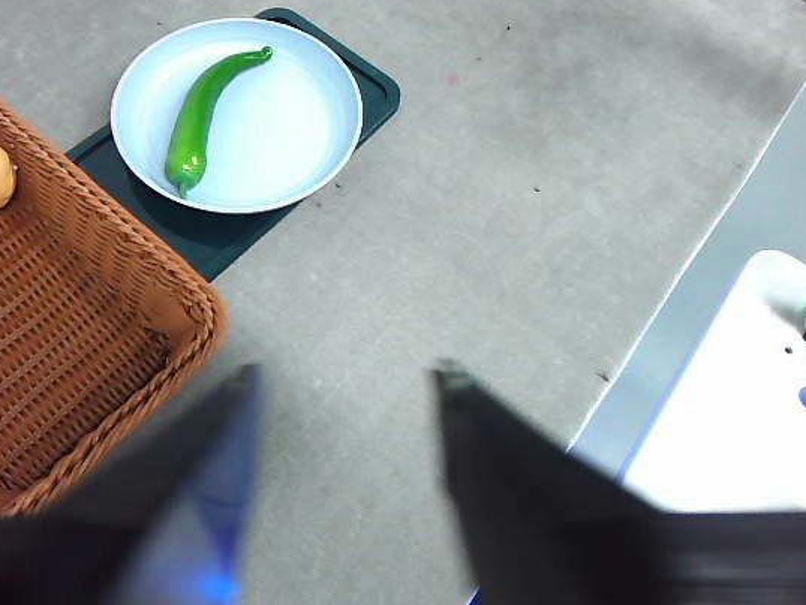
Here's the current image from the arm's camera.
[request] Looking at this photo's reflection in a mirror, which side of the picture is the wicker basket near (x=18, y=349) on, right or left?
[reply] right
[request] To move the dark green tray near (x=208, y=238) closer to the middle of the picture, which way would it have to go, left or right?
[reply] right
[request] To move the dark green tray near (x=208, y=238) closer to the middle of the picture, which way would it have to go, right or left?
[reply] right
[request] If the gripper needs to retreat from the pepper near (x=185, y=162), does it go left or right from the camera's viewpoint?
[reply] right
